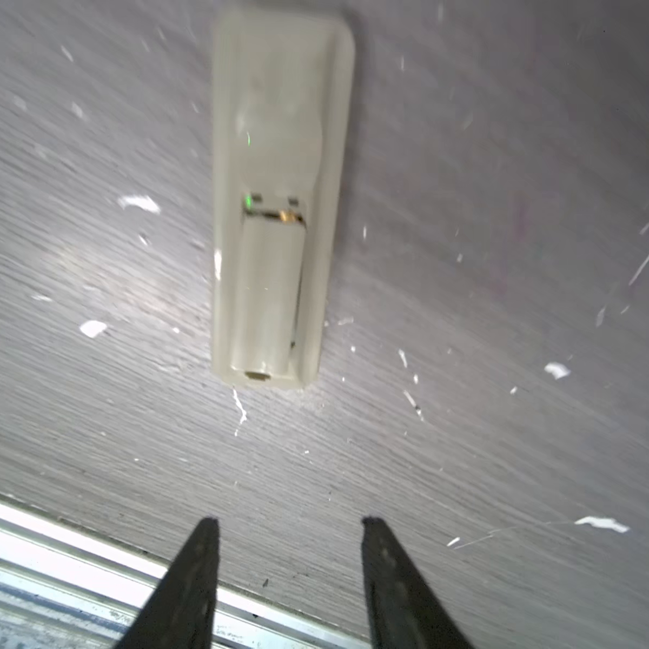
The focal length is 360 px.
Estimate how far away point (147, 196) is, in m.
0.153
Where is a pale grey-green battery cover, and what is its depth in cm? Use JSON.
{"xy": [282, 52], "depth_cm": 12.1}
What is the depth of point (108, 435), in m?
0.193
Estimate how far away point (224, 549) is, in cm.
22.2
